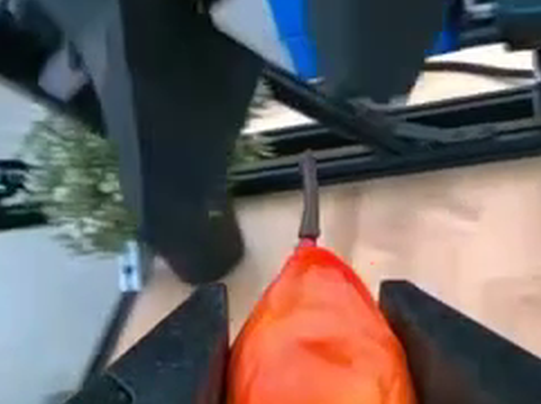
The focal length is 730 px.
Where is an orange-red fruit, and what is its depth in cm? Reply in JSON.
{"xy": [319, 382], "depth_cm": 8.6}
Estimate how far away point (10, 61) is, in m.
0.203
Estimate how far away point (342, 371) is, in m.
0.087
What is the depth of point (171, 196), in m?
0.139
